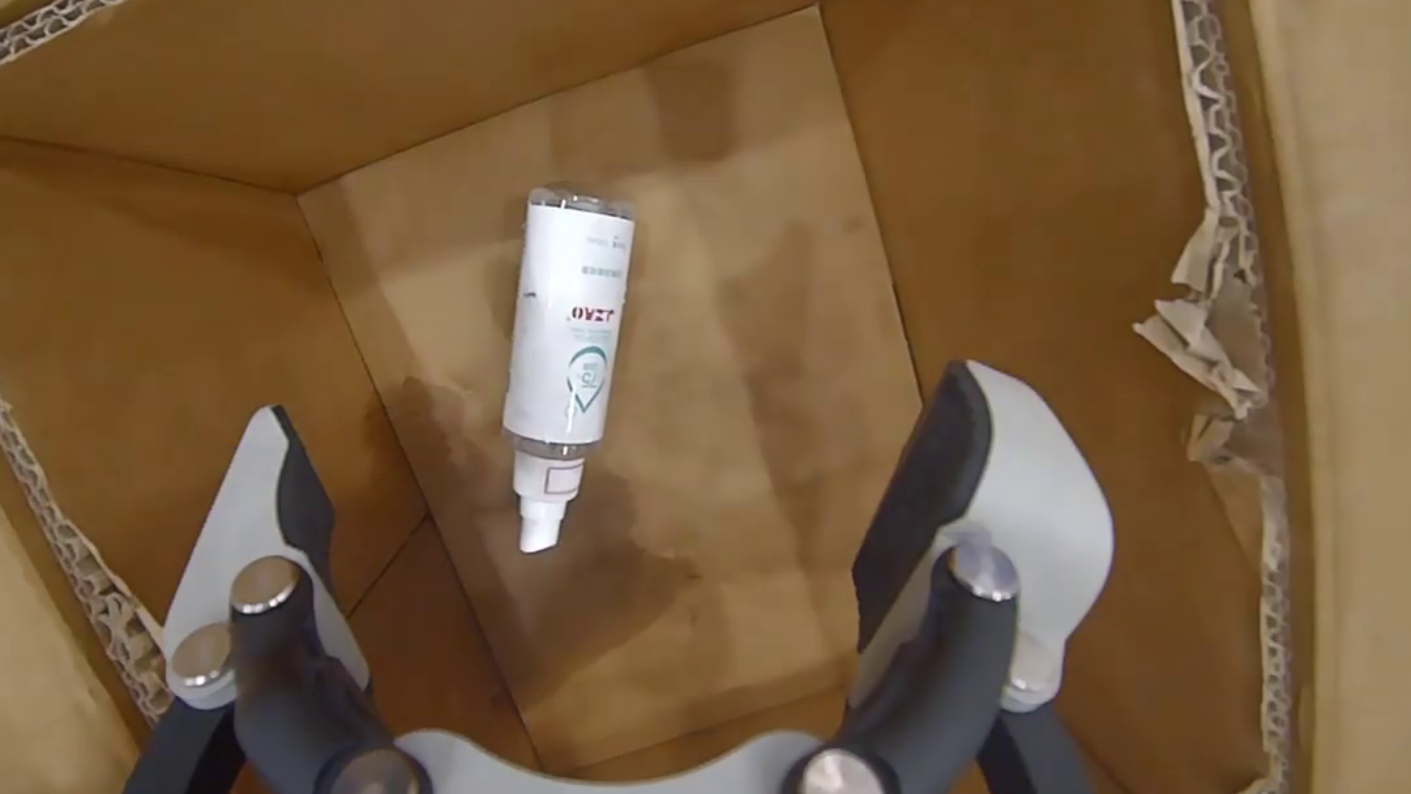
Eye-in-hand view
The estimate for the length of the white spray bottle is 13.7 cm.
